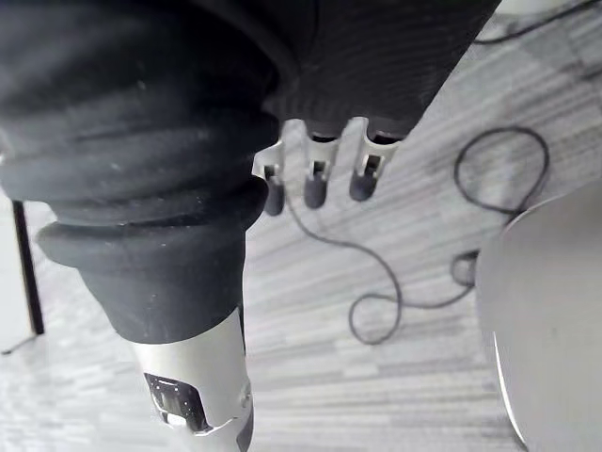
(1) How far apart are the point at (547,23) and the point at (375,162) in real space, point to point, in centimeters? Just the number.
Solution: 54.8
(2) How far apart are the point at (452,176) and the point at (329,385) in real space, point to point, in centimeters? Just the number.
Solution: 54.1
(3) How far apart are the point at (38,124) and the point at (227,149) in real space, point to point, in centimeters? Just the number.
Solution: 4.2
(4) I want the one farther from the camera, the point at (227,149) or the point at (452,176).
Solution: point at (452,176)
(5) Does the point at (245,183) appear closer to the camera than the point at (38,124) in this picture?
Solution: nope
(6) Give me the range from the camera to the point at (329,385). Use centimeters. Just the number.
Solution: 69.0
